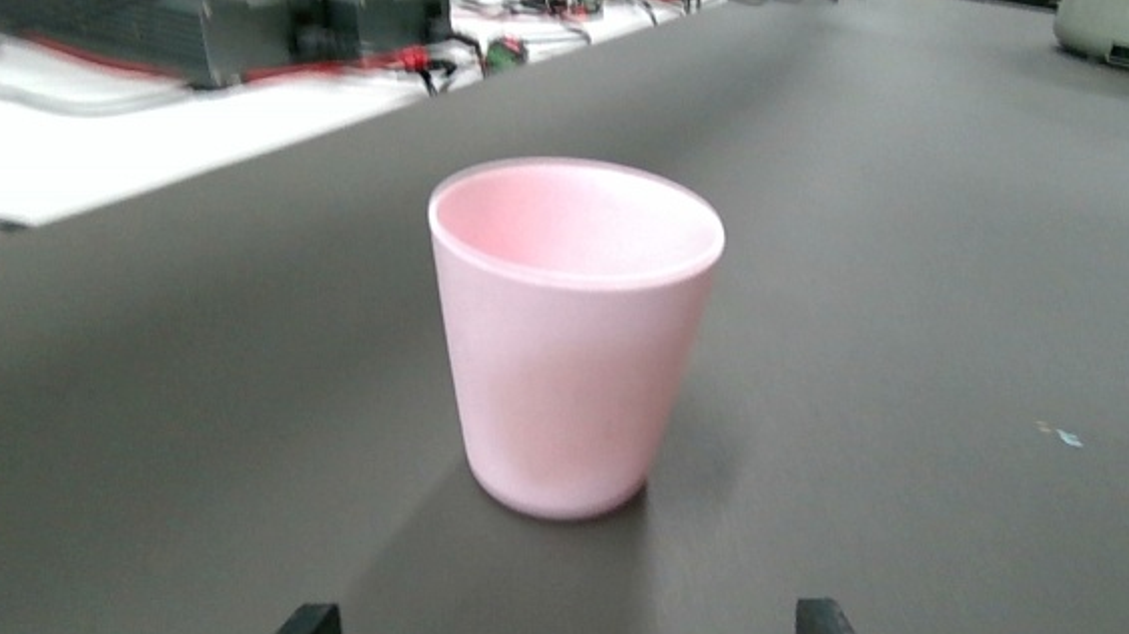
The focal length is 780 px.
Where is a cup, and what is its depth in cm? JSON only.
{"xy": [574, 334], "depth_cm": 17.5}
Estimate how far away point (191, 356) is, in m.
0.269
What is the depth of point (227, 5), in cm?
53.4
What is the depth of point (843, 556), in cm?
22.3
